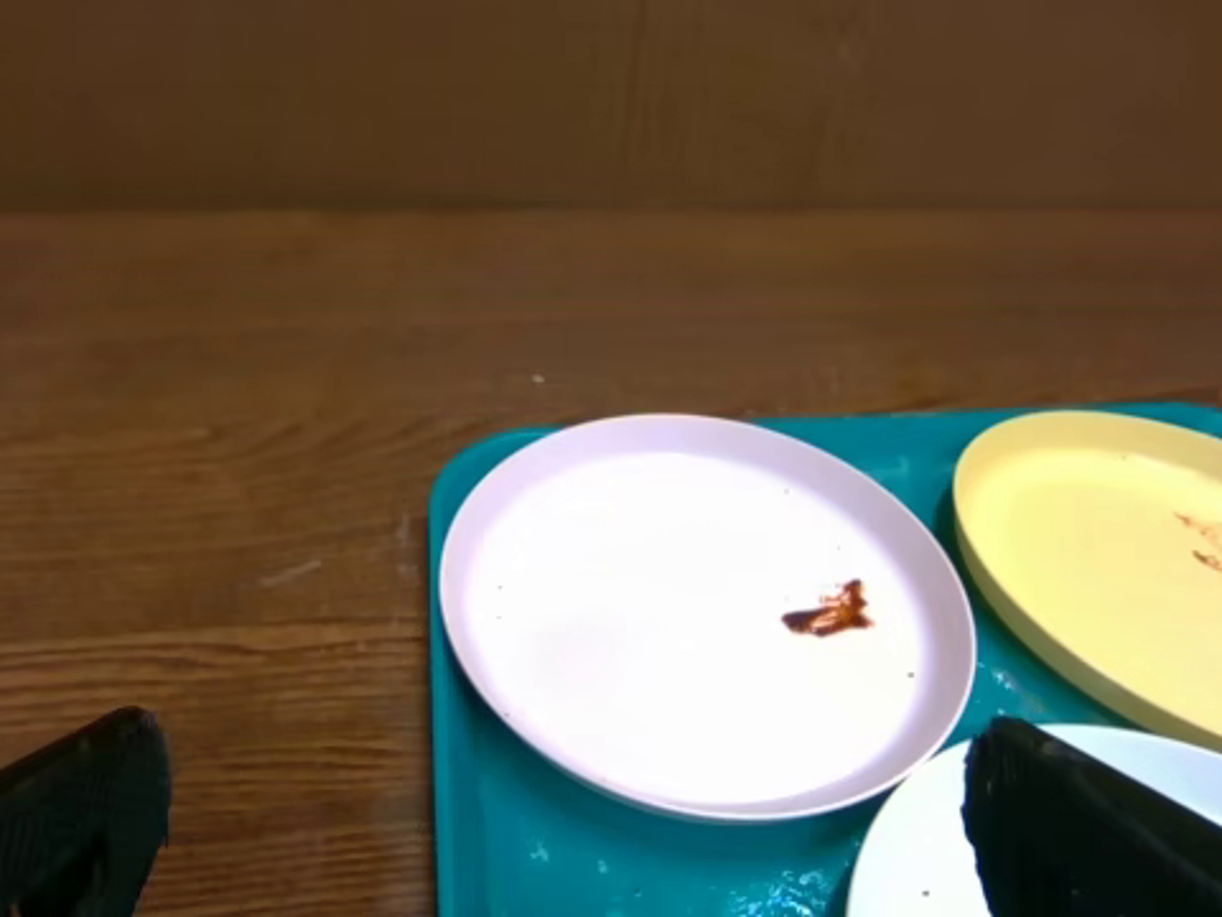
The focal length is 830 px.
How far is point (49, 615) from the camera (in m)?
0.29
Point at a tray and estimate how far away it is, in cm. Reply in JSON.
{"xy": [551, 852], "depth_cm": 23.8}
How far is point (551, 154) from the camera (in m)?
0.58
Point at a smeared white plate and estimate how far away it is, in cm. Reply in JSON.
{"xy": [663, 526], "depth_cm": 33.9}
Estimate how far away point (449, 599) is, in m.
0.29
